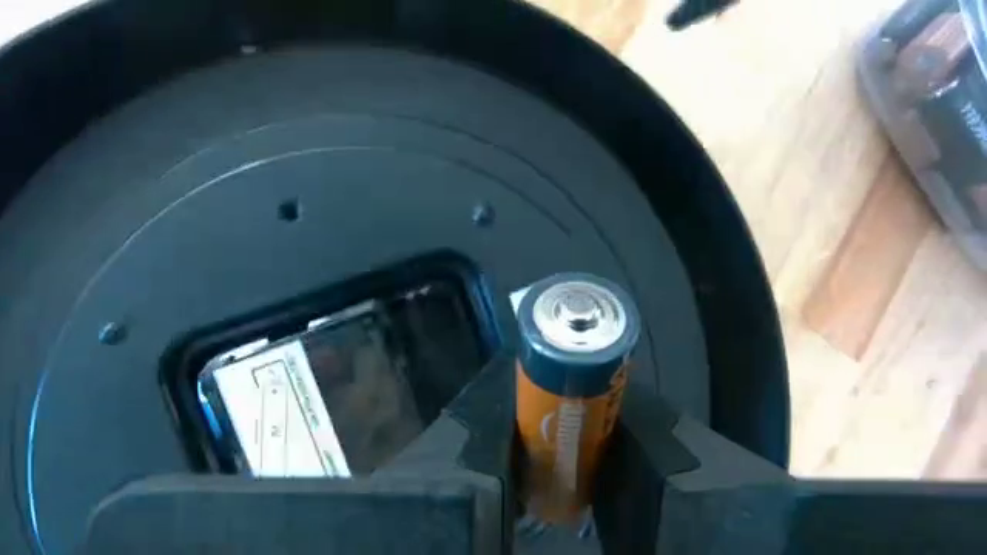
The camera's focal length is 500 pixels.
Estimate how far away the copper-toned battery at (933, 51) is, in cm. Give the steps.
Real size ≈ 1.6 cm
Endpoints: (918, 35), (952, 71)
Size in the image = sqrt((952 - 918)^2 + (71 - 35)^2) = 50 px
Distance = focal length * real size / size in the image = 500 * 1.6 / 50 = 16.0 cm
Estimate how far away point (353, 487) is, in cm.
3.4
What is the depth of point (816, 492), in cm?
3.5
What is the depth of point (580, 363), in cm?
6.2
